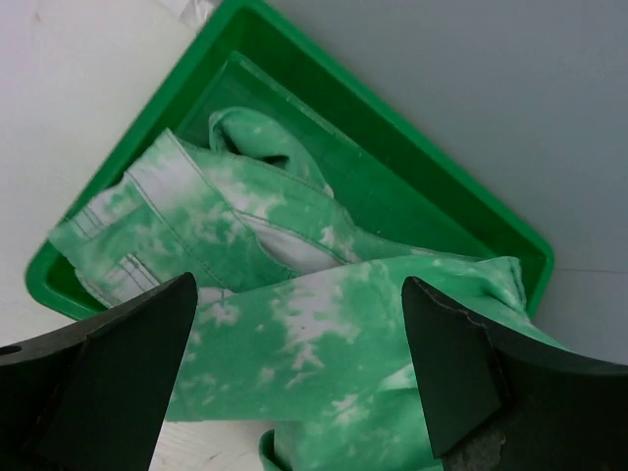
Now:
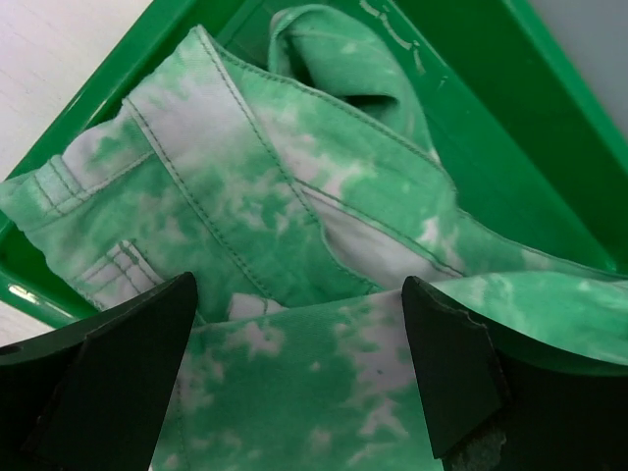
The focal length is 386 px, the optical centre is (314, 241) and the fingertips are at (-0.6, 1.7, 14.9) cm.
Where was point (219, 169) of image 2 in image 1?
[185, 207]
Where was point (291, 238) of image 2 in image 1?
[237, 247]
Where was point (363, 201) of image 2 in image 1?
[280, 219]
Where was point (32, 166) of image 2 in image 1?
[73, 212]
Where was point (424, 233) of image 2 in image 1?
[323, 236]
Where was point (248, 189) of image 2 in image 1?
[205, 218]
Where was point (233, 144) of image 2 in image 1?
[193, 192]
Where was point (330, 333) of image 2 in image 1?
[268, 305]
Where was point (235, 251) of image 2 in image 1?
[201, 259]
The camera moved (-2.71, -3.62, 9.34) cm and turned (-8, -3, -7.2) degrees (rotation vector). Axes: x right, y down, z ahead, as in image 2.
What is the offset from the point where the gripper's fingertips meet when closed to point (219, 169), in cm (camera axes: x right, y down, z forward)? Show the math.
In image 1: (185, 207)
Lens distortion: small
Corrected for the turn = (185, 207) rotated by (8, 3, 7.2) degrees = (213, 138)
Shift in y = 138 − 169 = -31 px
Pixels from centre = 138 − 241 = -103 px
Depth = (focal length × move down − pixels from centre × move ahead) ÷ shift = (386 × (-3.62) − (-103) × 9.34) ÷ (-31) = (-1397.32 − (-962.02)) ÷ (-31) = -435.3 ÷ (-31) = 14.0 cm
Right of the camera = (x − centre x) × depth ÷ focal length = (219 − 314) × 14.0 ÷ 386 = -3.4 cm
Down from the camera = (y − centre y) × depth ÷ focal length = (169 − 241) × 14.0 ÷ 386 = -2.6 cm
Offset = (right, down, depth) − fingertips = (-3.4, -2.6, 14.0) − (-0.6, 1.7, 14.9) = (-2.8, -4.3, -0.9) cm
Would the fingertips close on that exact spot? no
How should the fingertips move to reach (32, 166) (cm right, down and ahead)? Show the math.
In image 1: (73, 212)
Lens distortion: small
Corrected for the turn = (73, 212) rotated by (8, 3, 7.2) degrees = (103, 130)
Shift in x = 103 − 32 = 71 px
Pixels from centre = 103 − 314 = -211 px
Depth = (focal length × move right − pixels from centre × move ahead) ÷ shift = (386 × (-2.71) − (-211) × 9.34) ÷ 71 = (-1046.06 − (-1970.74)) ÷ 71 = 924.68 ÷ 71 = 13.0 cm
Right of the camera = (x − centre x) × depth ÷ focal length = (32 − 314) × 13.0 ÷ 386 = -9.5 cm
Down from the camera = (y − centre y) × depth ÷ focal length = (166 − 241) × 13.0 ÷ 386 = -2.5 cm
Offset = (right, down, depth) − fingertips = (-9.5, -2.5, 13.0) − (-0.6, 1.7, 14.9) = (-8.9, -4.2, -1.9) cm
Would the fingertips close on that exact spot? no
